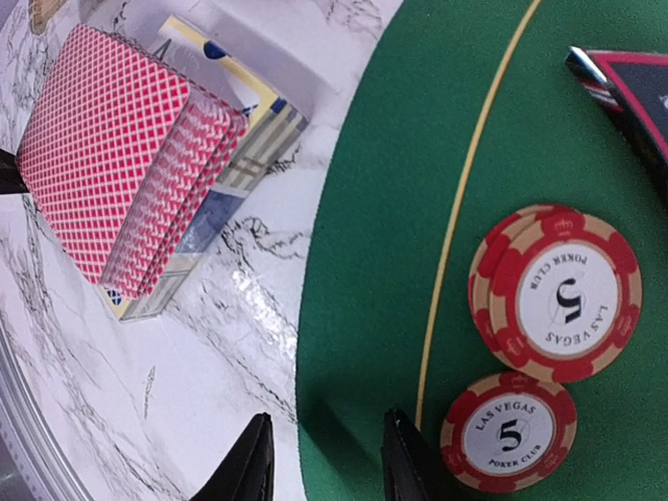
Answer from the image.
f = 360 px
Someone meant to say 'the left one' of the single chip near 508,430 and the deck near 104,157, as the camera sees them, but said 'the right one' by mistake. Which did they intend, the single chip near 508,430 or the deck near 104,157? The deck
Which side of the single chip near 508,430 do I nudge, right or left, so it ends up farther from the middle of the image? Left
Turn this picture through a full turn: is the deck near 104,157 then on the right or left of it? Left
